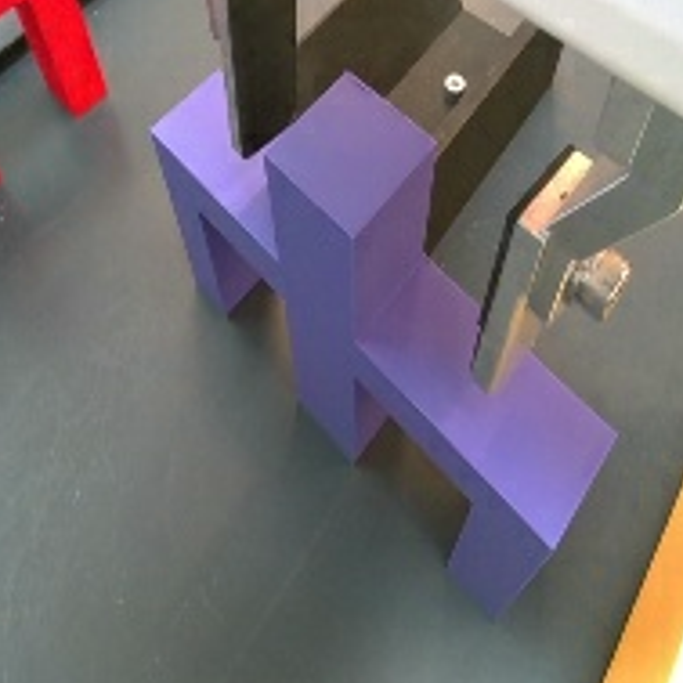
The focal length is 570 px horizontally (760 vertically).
Relative to the camera, the surface at (435, 1) sits at a depth of 29.5 cm.
The difference in camera distance, the surface at (428, 305) minus the surface at (608, 269), is 3.6 cm.
From where the picture was taken, the surface at (587, 634) is about 18.7 cm away.
Between the surface at (608, 269) and the surface at (428, 305), the distance is 5.0 cm.
In the comparison between the surface at (590, 81) and the surface at (536, 554), the closer to the camera is the surface at (536, 554).
The z-distance from the camera to the surface at (529, 84) is 26.2 cm.
The 3D distance between the surface at (590, 81) and the surface at (529, 84) comes to 5.5 cm.
